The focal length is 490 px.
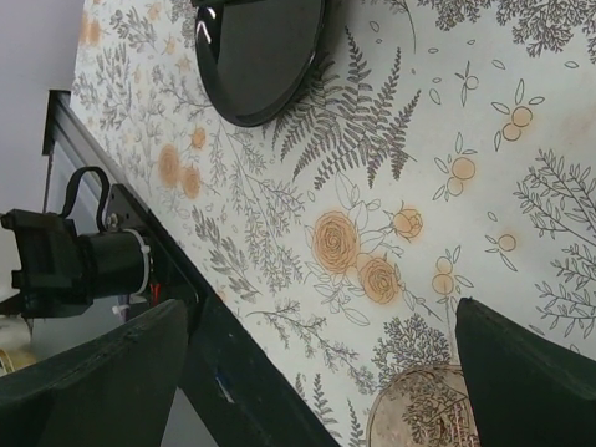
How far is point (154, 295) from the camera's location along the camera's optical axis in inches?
18.88

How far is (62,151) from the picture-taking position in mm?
667

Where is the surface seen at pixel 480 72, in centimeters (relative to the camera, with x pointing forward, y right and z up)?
(23.4, 8.8, 7.3)

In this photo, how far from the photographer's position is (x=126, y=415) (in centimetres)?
10.4

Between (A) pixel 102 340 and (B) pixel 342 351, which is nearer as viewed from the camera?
(A) pixel 102 340

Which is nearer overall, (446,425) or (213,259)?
(446,425)

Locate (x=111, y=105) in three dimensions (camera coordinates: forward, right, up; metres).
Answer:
(0.545, -0.201, 0.127)

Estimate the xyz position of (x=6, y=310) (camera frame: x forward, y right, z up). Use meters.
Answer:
(0.385, -0.225, -0.068)

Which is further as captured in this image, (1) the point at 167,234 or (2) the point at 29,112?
(2) the point at 29,112

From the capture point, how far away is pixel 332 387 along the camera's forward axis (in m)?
0.32

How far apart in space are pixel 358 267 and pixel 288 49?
14.8cm

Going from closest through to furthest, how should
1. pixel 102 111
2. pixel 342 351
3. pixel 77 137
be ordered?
pixel 342 351, pixel 102 111, pixel 77 137

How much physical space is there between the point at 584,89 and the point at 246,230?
9.69 inches

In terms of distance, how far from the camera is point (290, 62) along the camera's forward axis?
32.0 centimetres

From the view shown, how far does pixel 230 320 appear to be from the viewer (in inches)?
15.77

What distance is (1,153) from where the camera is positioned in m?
0.67

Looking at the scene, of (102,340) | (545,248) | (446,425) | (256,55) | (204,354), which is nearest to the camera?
(102,340)

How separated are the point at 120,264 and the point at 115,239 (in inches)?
1.02

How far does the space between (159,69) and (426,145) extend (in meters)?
0.30

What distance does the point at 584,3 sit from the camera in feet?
0.65

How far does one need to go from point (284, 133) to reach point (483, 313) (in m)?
0.24

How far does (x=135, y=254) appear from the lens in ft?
1.53

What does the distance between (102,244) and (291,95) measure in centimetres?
24.2
